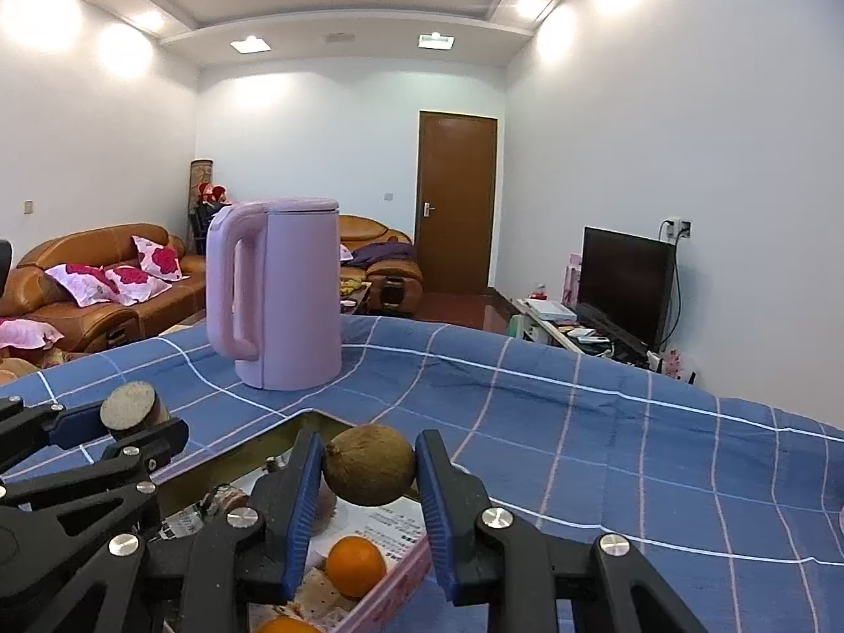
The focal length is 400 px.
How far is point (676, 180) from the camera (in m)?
1.218
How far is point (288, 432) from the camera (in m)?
0.307
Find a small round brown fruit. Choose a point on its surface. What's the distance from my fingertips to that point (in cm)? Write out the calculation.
Where the fingertips would meet: pixel (367, 447), depth ≈ 12.9 cm
Small round brown fruit: pixel (368, 463), depth ≈ 10.8 cm
Ahead = object depth - fingertip depth = 10.8 - 12.9 = -2.1 cm
Right of the fingertips ≈ 0.0 cm
Down from the fingertips ≈ -0.1 cm
Distance = √(ahead² + right² + down²) = √((-2.1)² + 0.0² + (-0.1)²) = 2.1 cm
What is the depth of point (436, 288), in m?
4.344
